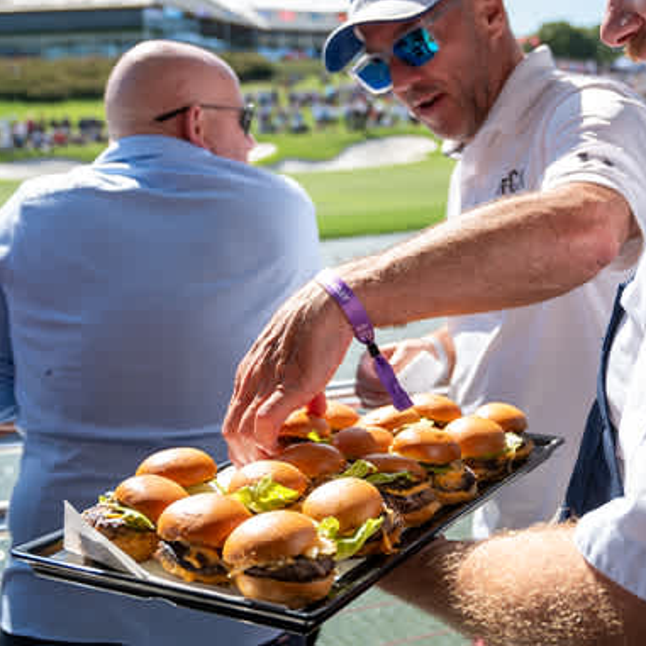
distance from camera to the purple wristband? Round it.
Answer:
104 cm
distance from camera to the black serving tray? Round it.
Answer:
83 cm
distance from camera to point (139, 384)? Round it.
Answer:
147 cm
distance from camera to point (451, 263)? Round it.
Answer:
108 cm
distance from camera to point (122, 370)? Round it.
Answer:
146 cm
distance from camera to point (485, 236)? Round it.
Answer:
109 cm
